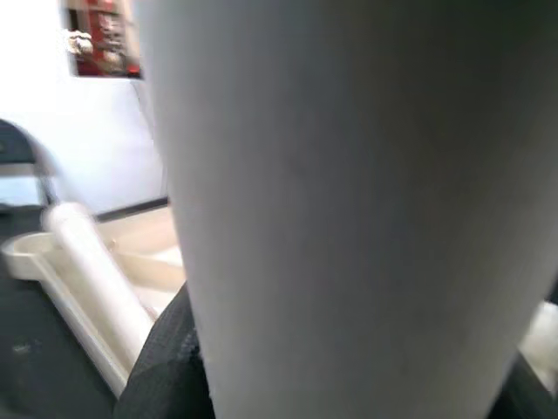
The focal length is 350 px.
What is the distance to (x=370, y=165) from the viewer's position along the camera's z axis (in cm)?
4.5

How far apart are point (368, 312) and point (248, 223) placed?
0.073 feet

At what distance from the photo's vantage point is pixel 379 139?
0.044m

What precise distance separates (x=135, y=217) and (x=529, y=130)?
49.9 centimetres

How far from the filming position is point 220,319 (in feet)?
0.199

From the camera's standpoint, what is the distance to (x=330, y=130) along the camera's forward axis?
0.044 meters

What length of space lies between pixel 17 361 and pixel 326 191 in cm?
35.1

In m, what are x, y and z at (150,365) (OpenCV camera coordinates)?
(-0.022, 0.028, 0.062)

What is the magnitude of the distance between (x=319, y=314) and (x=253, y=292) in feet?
0.035

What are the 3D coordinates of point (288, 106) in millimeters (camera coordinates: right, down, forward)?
(1, -12, 44)

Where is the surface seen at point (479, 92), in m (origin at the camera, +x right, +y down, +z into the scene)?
(0.024, -0.013, 0.042)

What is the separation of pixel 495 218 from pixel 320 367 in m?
0.035

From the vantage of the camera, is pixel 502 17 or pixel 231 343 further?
pixel 231 343

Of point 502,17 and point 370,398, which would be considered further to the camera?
point 370,398

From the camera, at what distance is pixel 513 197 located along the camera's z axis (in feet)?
0.151

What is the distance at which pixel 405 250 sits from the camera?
0.158ft

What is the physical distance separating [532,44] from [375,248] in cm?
3.0

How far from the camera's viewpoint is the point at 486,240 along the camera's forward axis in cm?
4.8

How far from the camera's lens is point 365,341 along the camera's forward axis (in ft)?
0.180

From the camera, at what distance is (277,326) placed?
0.057 meters
